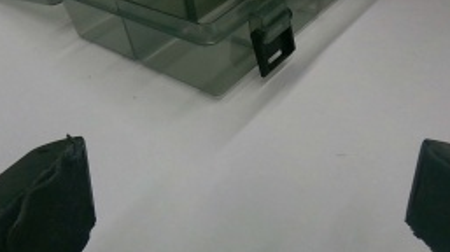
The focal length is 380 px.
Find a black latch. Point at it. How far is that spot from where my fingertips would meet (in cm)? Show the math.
Where the fingertips would meet: at (240, 156), depth ≈ 10.8 cm
Black latch: at (272, 32), depth ≈ 18.5 cm
Ahead = object depth − fingertip depth = 18.5 − 10.8 = 7.7 cm
Right of the fingertips ≈ 1.9 cm
Down from the fingertips ≈ -6.4 cm
Total distance = √(ahead² + right² + down²) = √(7.7² + 1.9² + (-6.4)²) = 10.2 cm
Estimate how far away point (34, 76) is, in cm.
23.2
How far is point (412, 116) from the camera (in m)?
0.175
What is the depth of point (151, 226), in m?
0.151
